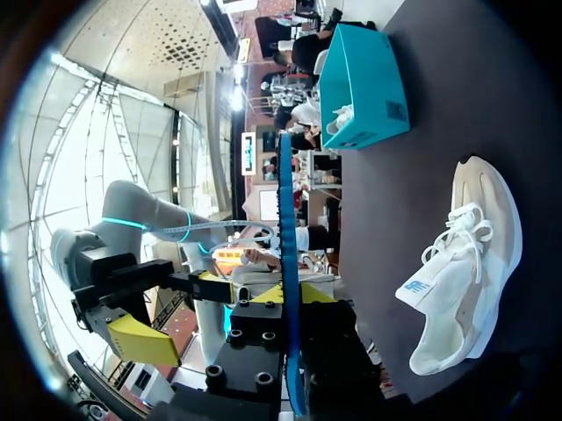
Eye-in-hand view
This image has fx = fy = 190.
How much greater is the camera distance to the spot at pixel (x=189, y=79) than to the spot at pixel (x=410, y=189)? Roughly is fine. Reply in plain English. 3.7 m behind.
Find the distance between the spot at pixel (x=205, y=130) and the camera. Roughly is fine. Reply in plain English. Around 5.3 m.
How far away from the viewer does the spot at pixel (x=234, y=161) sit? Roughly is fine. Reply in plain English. Depth: 6.4 m.
